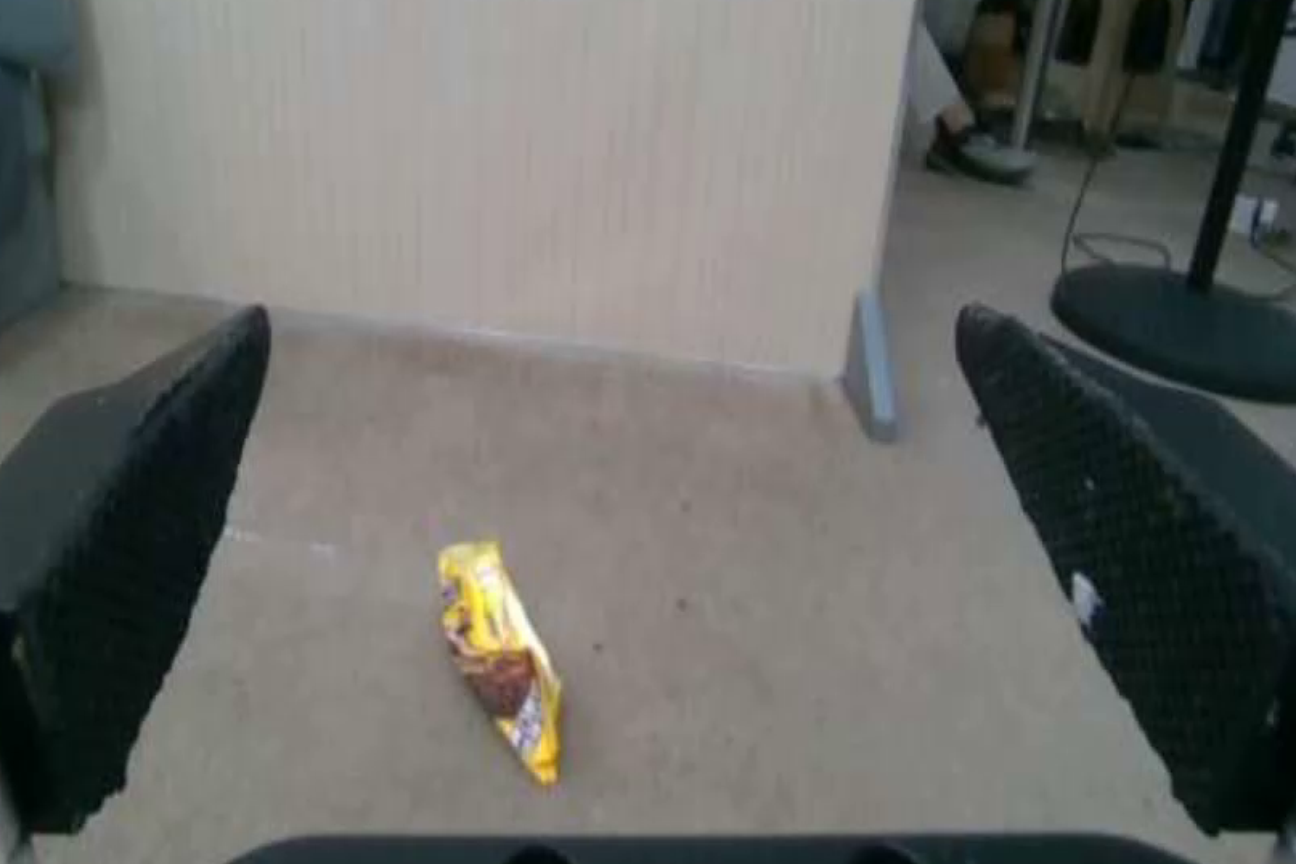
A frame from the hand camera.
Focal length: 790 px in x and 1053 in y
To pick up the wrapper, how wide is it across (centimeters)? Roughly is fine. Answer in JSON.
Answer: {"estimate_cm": 7}
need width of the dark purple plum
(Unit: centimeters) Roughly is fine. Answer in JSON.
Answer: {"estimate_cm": null}
